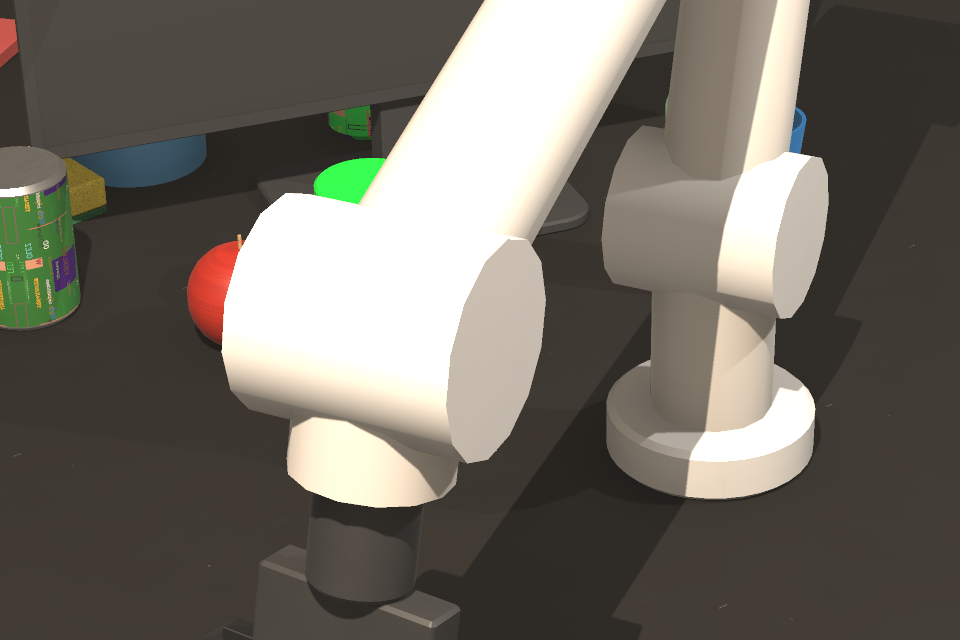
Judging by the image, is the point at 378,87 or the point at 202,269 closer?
the point at 202,269

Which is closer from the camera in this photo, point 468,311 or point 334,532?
point 468,311

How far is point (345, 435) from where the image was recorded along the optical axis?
1097 millimetres

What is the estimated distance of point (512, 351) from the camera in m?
1.113

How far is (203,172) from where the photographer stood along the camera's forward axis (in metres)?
1.977

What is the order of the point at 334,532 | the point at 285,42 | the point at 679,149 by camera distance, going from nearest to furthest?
the point at 334,532, the point at 679,149, the point at 285,42

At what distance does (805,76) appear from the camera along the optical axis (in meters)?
2.113

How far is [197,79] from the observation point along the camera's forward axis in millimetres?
1805

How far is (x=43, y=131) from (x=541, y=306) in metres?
0.738

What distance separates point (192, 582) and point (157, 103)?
17.03 inches

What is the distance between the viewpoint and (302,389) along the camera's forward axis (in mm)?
1092

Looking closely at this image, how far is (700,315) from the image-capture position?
5.033 feet

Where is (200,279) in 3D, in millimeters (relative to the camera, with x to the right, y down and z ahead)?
(-187, -27, 1708)

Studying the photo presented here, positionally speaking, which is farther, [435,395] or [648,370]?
[648,370]

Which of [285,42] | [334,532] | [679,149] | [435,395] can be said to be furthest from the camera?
[285,42]

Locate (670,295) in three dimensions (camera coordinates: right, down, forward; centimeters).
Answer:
(11.5, -1.5, 154.0)

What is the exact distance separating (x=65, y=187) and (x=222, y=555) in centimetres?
34.2

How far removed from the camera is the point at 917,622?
145.8 cm

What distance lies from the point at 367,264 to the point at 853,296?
30.56 inches

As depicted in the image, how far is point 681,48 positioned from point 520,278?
1.424 ft

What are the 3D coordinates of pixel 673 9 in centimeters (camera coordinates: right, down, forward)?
(14.6, -23.4, 192.0)

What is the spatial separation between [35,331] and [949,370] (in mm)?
625

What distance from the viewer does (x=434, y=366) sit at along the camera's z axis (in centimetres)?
105.6
